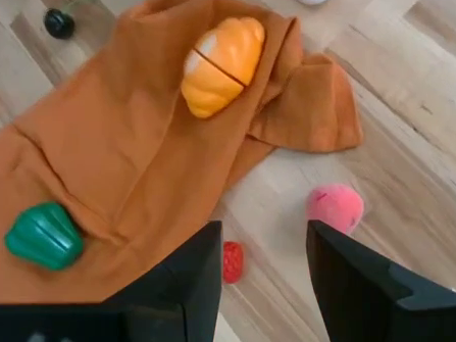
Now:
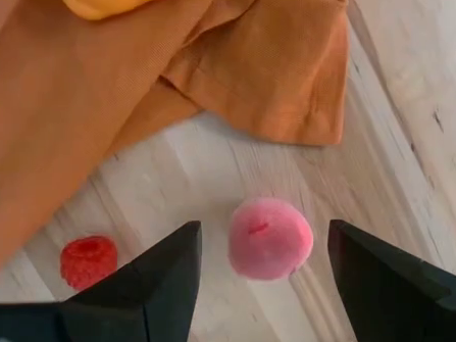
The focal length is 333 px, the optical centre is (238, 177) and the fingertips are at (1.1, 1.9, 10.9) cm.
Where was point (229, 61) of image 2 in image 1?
[282, 115]
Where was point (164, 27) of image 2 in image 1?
[242, 108]
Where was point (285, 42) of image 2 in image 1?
[308, 95]
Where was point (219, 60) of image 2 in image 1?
[277, 117]
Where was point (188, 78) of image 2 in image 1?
[262, 131]
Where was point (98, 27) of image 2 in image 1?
[210, 120]
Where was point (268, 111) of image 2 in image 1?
[313, 135]
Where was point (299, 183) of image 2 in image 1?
[347, 174]
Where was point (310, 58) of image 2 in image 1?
[326, 99]
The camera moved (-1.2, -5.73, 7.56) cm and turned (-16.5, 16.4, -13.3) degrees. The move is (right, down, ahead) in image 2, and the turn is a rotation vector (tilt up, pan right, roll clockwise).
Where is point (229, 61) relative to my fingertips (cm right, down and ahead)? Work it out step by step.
Match in image 1: (282, 115)
Lens distortion: small
Without the rotation = (282, 115) rotated by (16.5, -16.4, 13.3) degrees = (212, 10)
Disparity in y = 10 - 61 = -51 px
Pixels from centre = 10 - 177 = -167 px
Depth = (focal length · move down - pixels from centre · move ahead) / disparity = (333 · (-5.73) - (-167) · 7.56) / (-51) = (-1908.09 - (-1262.52)) / (-51) = -645.57 / (-51) = 12.7 cm
Right of the camera = (x - centre x) · depth / focal length = (229 - 238) · 12.7 / 333 = -0.3 cm
Down from the camera = (y - centre y) · depth / focal length = (61 - 177) · 12.7 / 333 = -4.4 cm
From the fingertips = (right, down, depth) - fingertips = (-0.3, -4.4, 12.7) - (1.1, 1.9, 10.9) = (-1.4, -6.3, 1.8) cm
Between the fingers? no
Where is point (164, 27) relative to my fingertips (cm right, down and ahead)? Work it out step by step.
Match in image 1: (242, 108)
Lens distortion: small
Without the rotation = (242, 108) rotated by (16.5, -16.4, 13.3) degrees = (170, -14)
Disparity in y = -14 - 27 = -41 px
Pixels from centre = -14 - 177 = -191 px
Depth = (focal length · move down - pixels from centre · move ahead) / disparity = (333 · (-5.73) - (-191) · 7.56) / (-41) = (-1908.09 - (-1443.96)) / (-41) = -464.13 / (-41) = 11.3 cm
Right of the camera = (x - centre x) · depth / focal length = (164 - 238) · 11.3 / 333 = -2.5 cm
Down from the camera = (y - centre y) · depth / focal length = (27 - 177) · 11.3 / 333 = -5.1 cm
From the fingertips = (right, down, depth) - fingertips = (-2.5, -5.1, 11.3) - (1.1, 1.9, 10.9) = (-3.6, -7.0, 0.4) cm
Between the fingers? no
